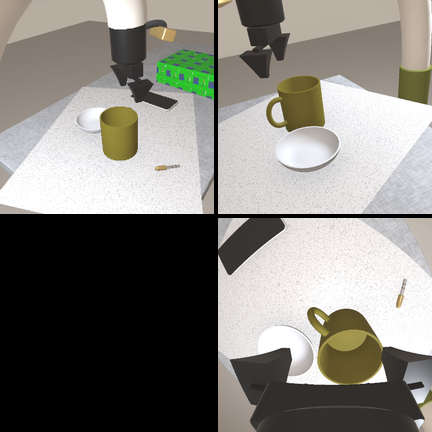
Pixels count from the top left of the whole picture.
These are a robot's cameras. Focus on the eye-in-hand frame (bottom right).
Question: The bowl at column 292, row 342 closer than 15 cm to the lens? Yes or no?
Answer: No.

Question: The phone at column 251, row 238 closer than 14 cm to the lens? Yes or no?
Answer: No.

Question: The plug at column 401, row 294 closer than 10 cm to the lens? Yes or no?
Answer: No.

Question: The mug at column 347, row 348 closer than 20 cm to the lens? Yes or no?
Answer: No.

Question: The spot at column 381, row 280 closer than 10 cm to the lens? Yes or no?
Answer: No.

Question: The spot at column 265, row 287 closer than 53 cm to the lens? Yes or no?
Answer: Yes.

